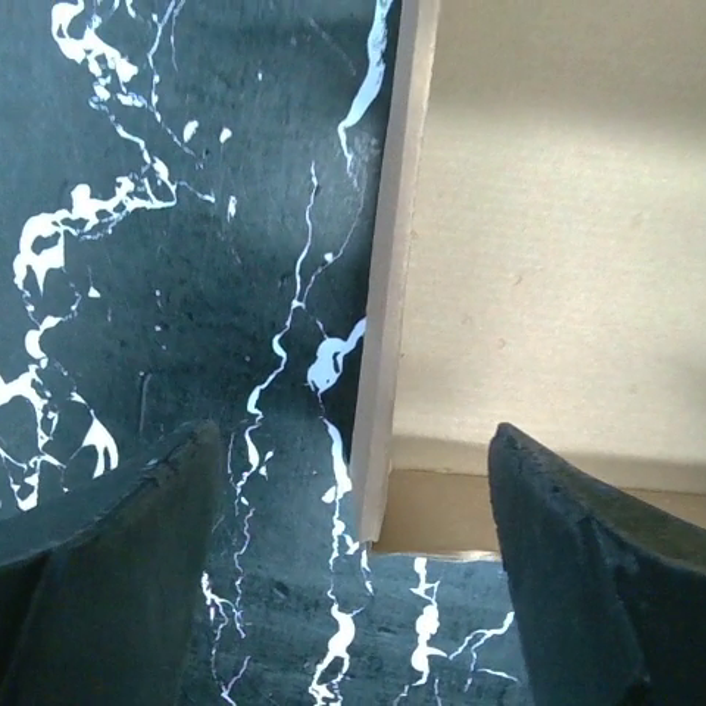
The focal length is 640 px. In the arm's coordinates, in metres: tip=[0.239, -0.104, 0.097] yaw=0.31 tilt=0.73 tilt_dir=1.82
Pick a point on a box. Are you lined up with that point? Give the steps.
Box: pixel (683, 280)
Going straight down, the gripper lands at: (342, 373)
Error right in the picture ≈ 0.122 m
Error up in the picture ≈ 0.033 m
Picture right, in the arm's axes = (cos(yaw), sin(yaw)) = (cos(0.31), sin(0.31)) = (0.952, 0.305)
Picture up, in the arm's axes = (-sin(yaw), cos(yaw)) = (-0.305, 0.952)
Move = error right × picture right + error up × picture up = 0.122 × (0.952, 0.305) + 0.033 × (-0.305, 0.952) = (0.106, 0.069) m
New position = tip + move = (0.239, -0.104) + (0.106, 0.069) = (0.345, -0.035) m
Distance to move = √(0.106² + 0.069²) = 0.126 m
Lined up (within 0.02 m)? 0.126 ≥ 0.02, so no
